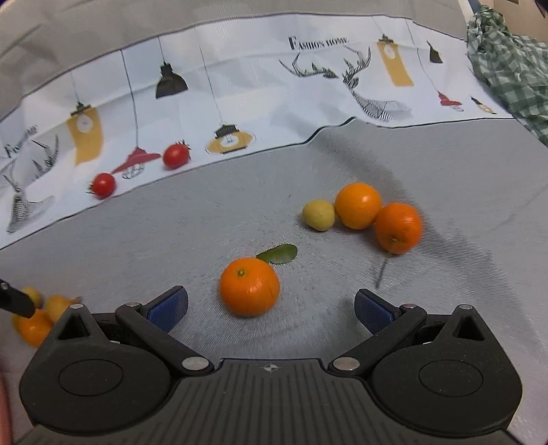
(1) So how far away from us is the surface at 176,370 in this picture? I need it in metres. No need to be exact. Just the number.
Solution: 0.05
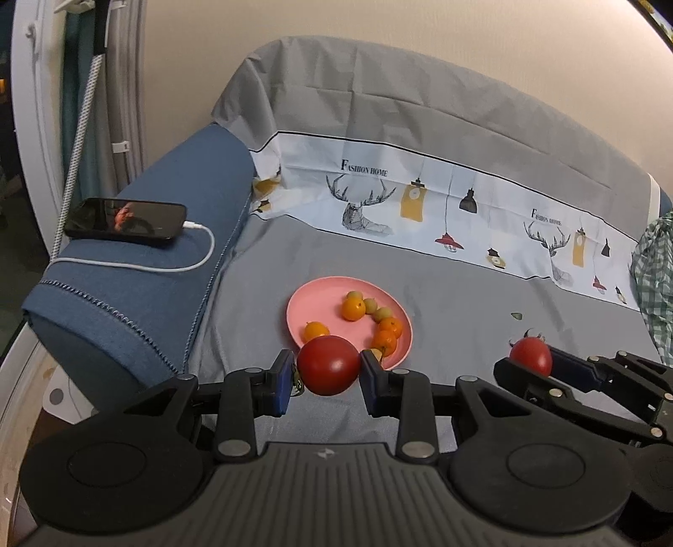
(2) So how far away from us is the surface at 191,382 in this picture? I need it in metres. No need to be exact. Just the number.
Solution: 0.09
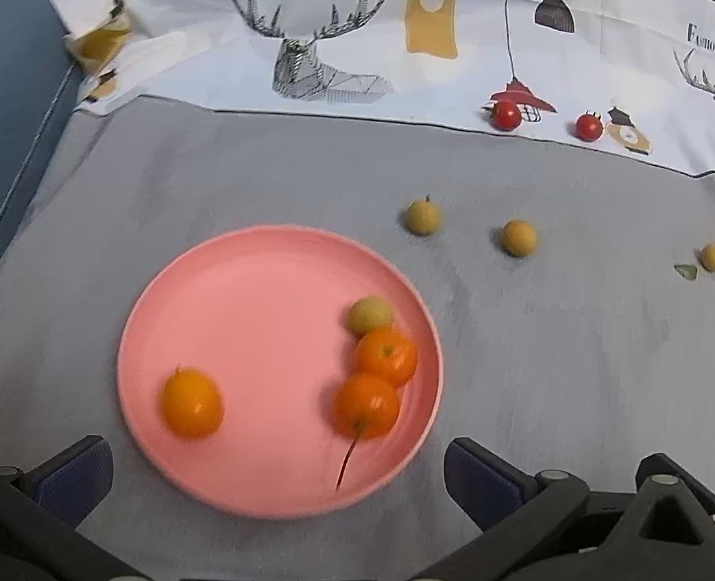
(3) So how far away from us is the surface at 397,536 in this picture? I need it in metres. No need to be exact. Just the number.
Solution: 0.27
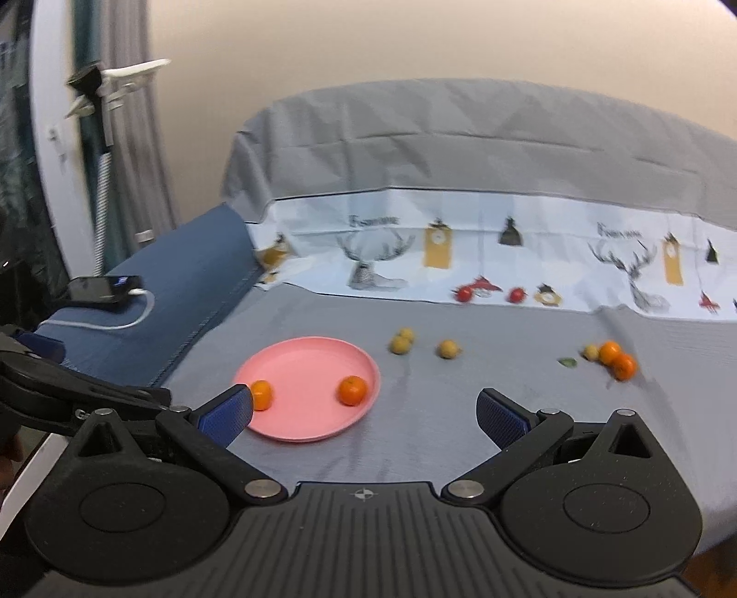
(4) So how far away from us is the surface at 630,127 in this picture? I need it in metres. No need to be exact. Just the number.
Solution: 0.58
